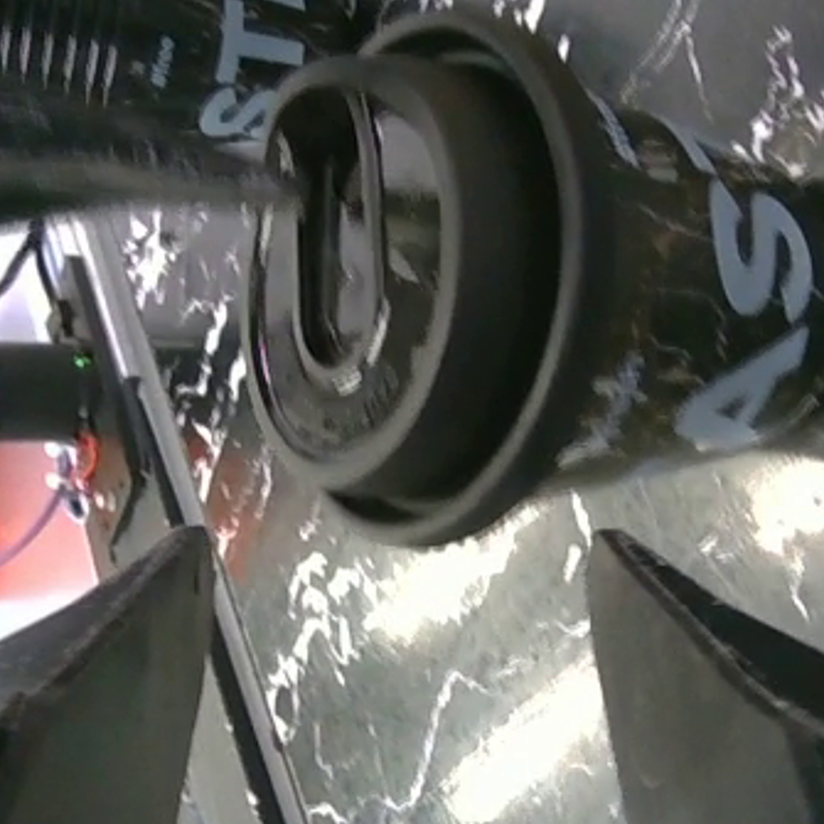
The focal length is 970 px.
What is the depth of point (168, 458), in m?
0.53
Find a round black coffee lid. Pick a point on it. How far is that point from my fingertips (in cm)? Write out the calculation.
Where the fingertips would meet: pixel (399, 544), depth: about 14.9 cm
Round black coffee lid: pixel (387, 296), depth: about 14.9 cm
Ahead = object depth - fingertip depth = 14.9 - 14.9 = 0.0 cm
Right of the fingertips: about -0.2 cm
Down from the fingertips: about -3.8 cm
Straight-line distance = sqrt(ahead^2 + right^2 + down^2) = sqrt(0.0^2 + (-0.2)^2 + (-3.8)^2) = 3.8 cm
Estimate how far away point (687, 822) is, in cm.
9.2
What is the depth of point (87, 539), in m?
0.64
